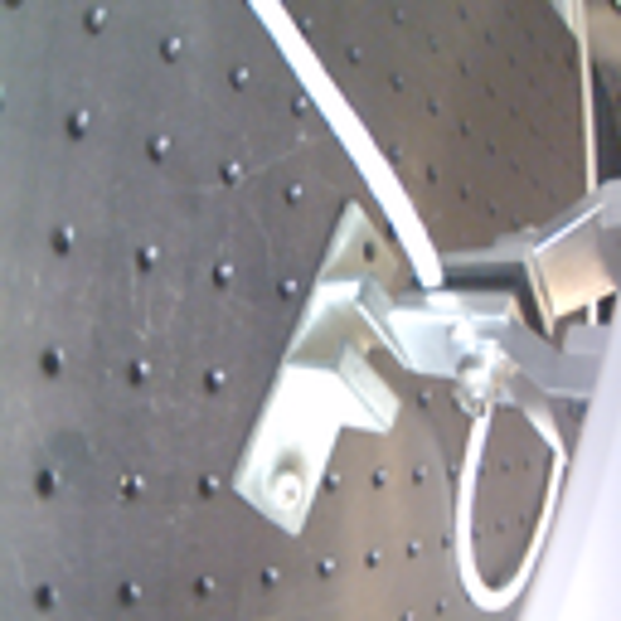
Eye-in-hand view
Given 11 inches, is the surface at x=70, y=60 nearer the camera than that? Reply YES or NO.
YES
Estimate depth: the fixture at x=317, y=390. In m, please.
I'd estimate 0.164 metres.
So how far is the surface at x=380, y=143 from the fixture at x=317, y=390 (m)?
Estimated: 0.081 metres.
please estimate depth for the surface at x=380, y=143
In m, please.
It's about 0.198 metres away.
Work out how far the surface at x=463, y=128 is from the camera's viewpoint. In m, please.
About 0.233 metres from the camera.
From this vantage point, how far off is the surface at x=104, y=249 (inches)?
5.2 inches or so.
